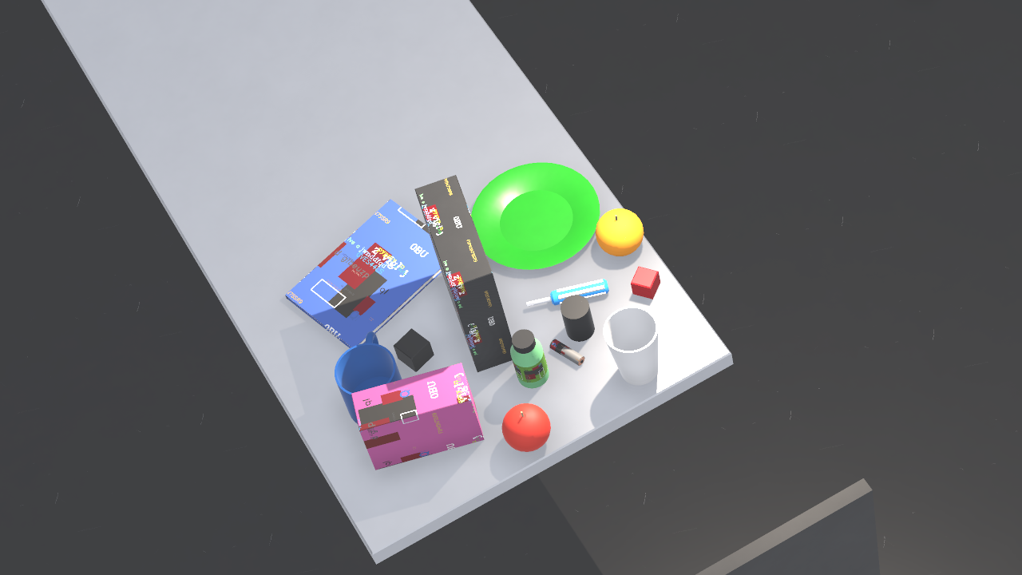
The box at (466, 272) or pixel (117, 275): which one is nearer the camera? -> box at (466, 272)
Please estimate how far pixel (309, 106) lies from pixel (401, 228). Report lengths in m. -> 0.28
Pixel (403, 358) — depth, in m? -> 3.47
